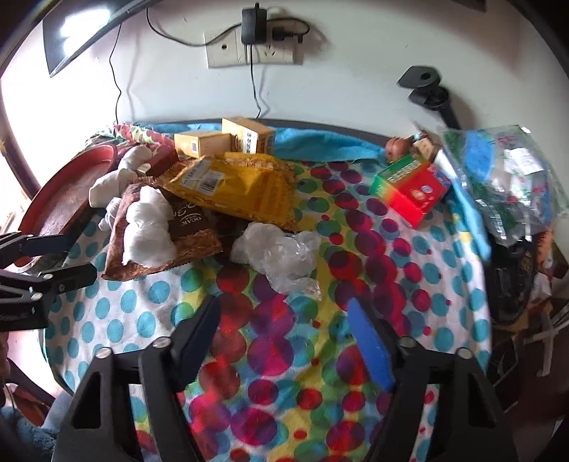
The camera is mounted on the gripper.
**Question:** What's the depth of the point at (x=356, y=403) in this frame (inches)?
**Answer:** Approx. 4.8 inches.

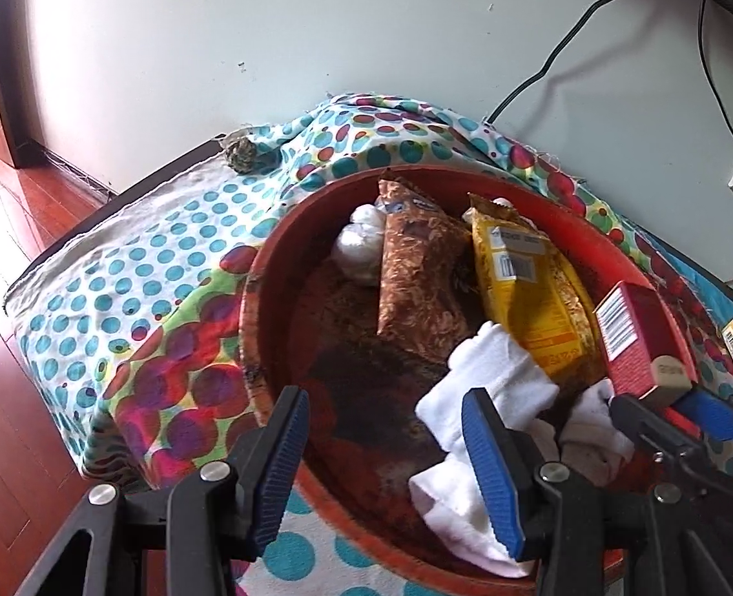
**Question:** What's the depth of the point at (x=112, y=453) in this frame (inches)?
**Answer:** Approx. 10.0 inches.

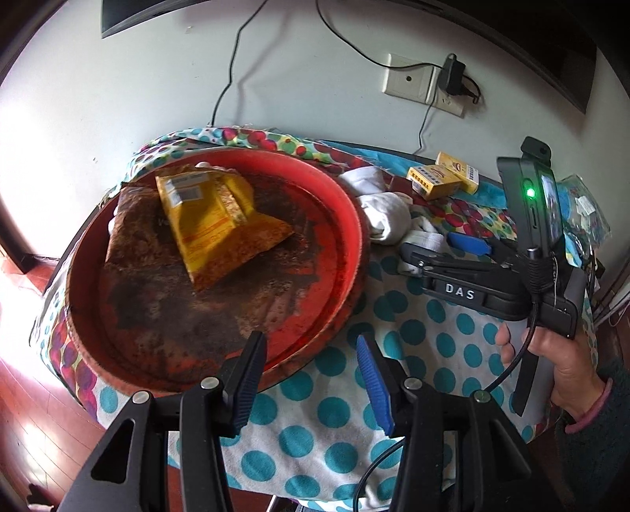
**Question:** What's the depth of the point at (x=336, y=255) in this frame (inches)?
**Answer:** Approx. 9.6 inches.

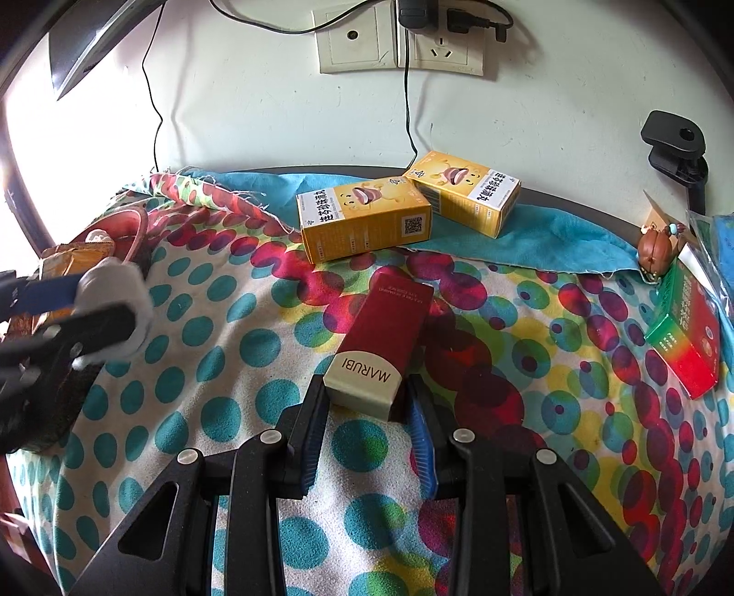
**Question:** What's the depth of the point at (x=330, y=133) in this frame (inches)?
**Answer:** Approx. 11.1 inches.

